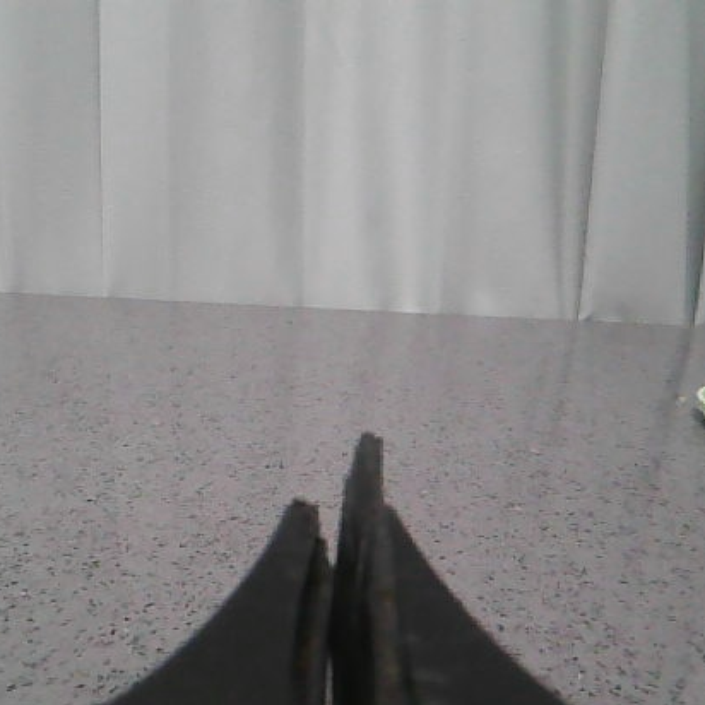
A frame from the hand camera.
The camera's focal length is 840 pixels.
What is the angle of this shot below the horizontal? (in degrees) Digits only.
16

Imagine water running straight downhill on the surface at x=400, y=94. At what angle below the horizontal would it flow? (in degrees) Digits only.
90

